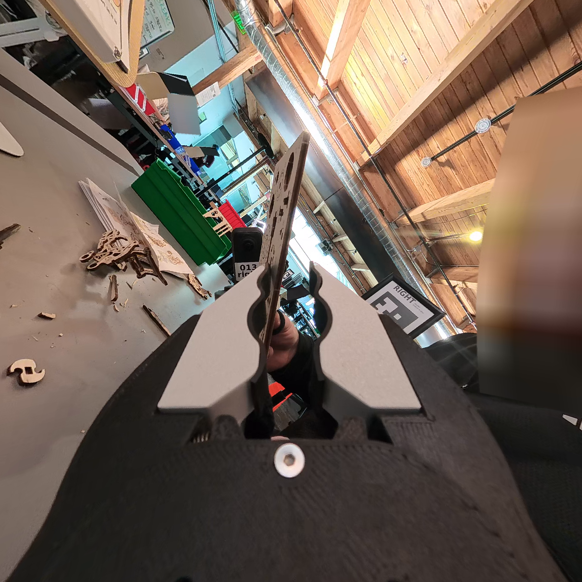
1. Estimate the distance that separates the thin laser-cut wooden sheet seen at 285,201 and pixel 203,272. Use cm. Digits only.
62.2
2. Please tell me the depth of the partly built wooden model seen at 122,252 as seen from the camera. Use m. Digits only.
0.301
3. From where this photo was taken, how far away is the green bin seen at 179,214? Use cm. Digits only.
66.4
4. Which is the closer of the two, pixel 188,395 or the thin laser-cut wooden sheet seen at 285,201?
pixel 188,395
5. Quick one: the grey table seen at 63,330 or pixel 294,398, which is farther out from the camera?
pixel 294,398
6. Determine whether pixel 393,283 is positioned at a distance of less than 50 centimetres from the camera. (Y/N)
N
